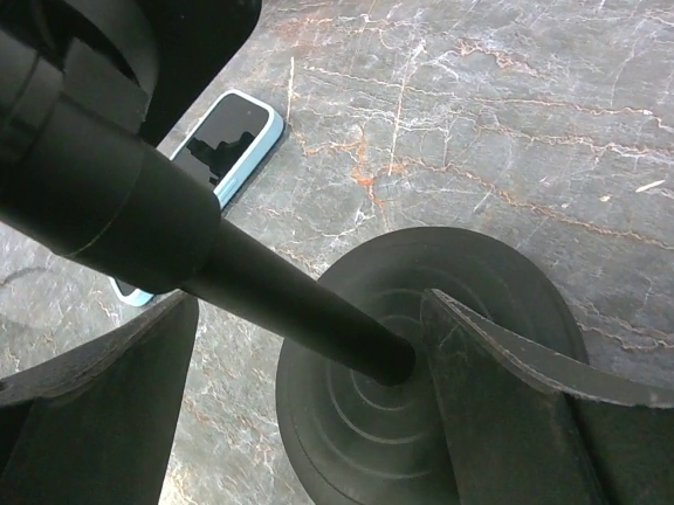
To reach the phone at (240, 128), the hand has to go left.
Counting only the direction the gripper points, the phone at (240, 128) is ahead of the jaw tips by 15.9 centimeters.
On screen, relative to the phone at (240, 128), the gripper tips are lower.
